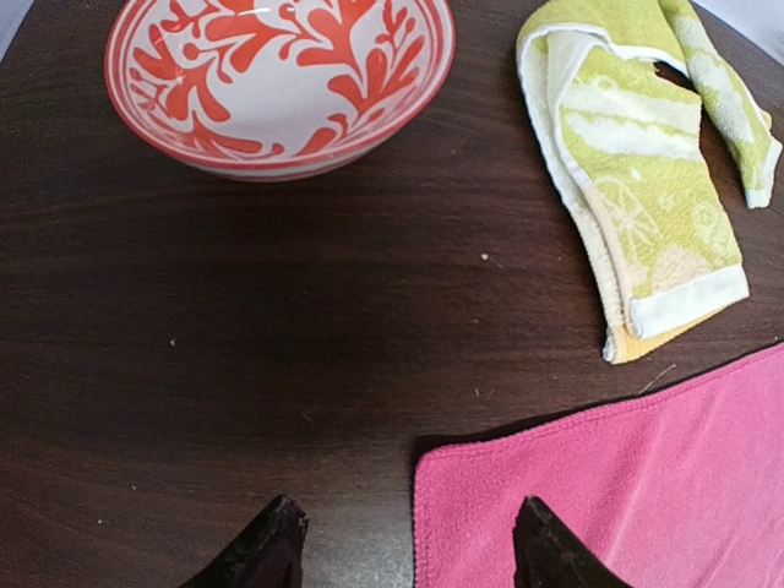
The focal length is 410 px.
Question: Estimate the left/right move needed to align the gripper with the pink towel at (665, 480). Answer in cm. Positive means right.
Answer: +13.8

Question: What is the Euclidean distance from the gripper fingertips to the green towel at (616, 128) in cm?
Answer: 21.4

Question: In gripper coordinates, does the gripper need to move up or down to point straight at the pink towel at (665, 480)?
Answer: down

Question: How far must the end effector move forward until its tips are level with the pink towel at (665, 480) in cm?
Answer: 5.9

